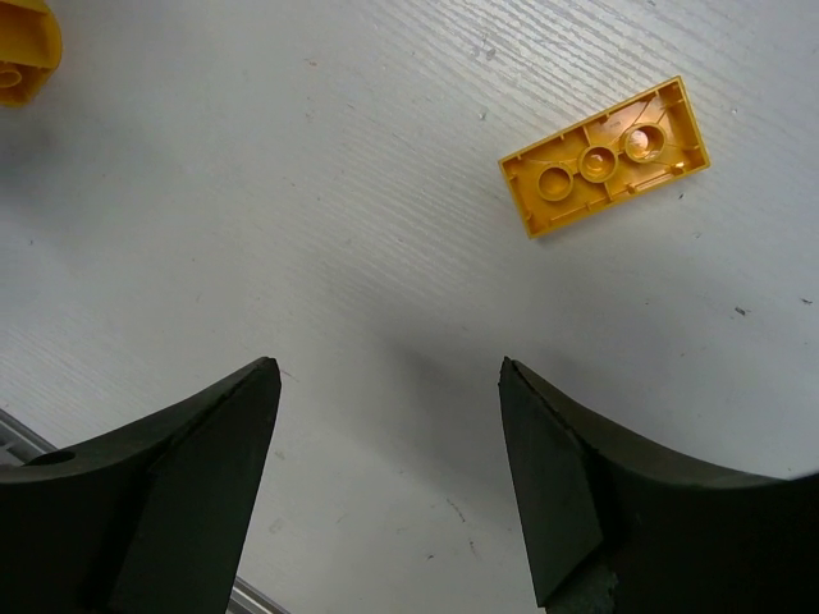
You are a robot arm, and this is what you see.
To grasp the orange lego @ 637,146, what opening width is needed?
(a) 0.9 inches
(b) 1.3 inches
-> (b) 1.3 inches
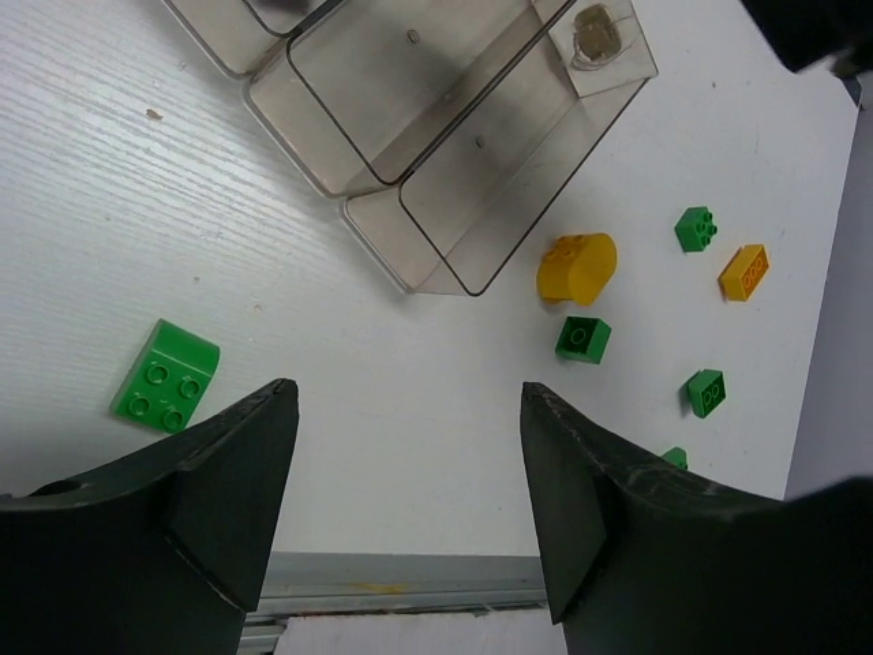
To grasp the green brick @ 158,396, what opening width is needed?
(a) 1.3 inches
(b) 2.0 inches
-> (a) 1.3 inches
